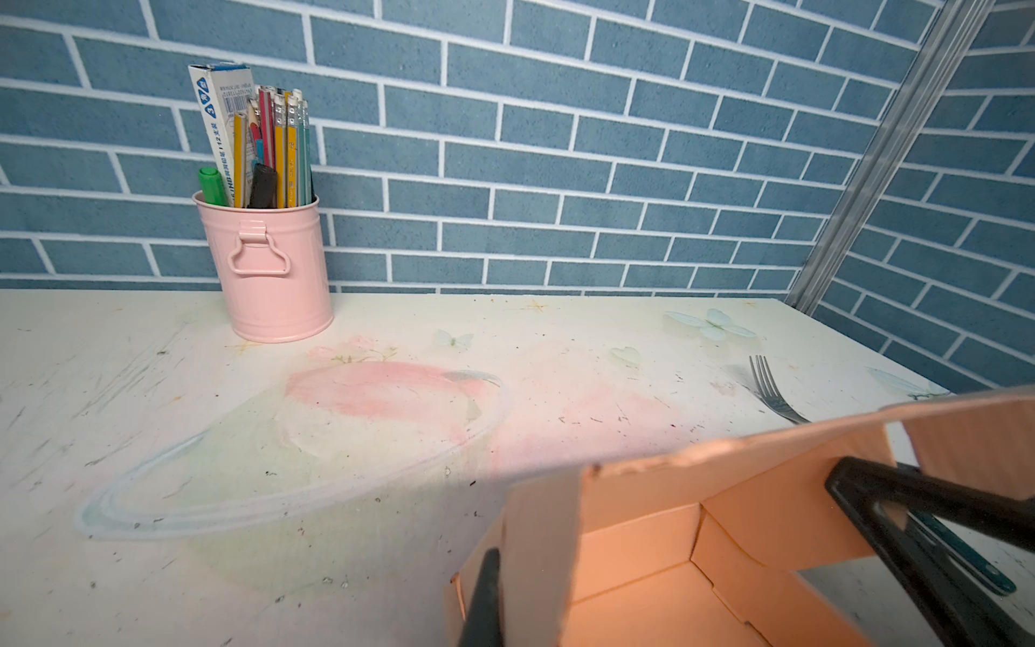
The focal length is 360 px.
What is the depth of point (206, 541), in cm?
19.9
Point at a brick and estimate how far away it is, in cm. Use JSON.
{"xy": [426, 198], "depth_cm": 44.4}
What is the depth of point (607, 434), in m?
0.31
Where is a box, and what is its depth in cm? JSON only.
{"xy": [695, 531], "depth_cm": 20.9}
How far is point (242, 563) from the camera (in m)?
0.19
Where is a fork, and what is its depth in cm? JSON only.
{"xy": [771, 396], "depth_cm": 38.0}
